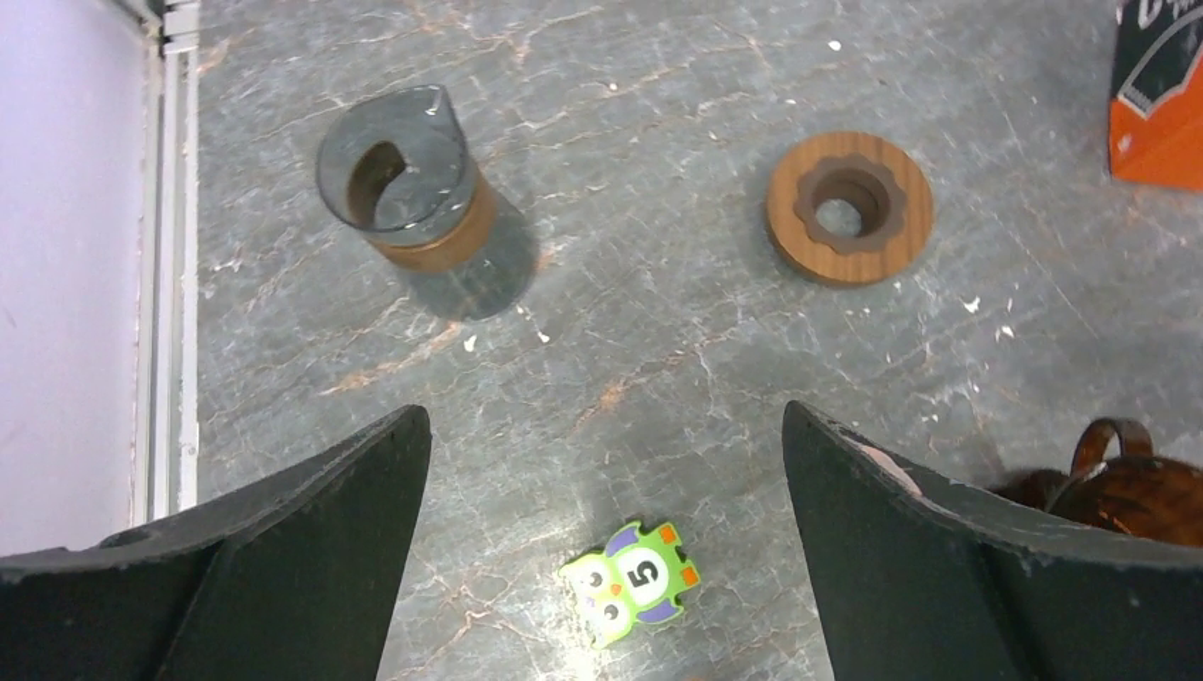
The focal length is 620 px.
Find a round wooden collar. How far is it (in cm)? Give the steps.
Pixel: (846, 166)
Endpoints: (766, 208), (932, 208)
Size in pixels = 932 - 766 = 166 px
Physical size ≈ 9.9 cm
Distance = focal length * physical size / size in pixels = 620 * 9.9 / 166 = 37.0 cm
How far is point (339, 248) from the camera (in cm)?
41.4
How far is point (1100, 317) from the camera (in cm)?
37.1
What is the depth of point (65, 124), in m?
0.42
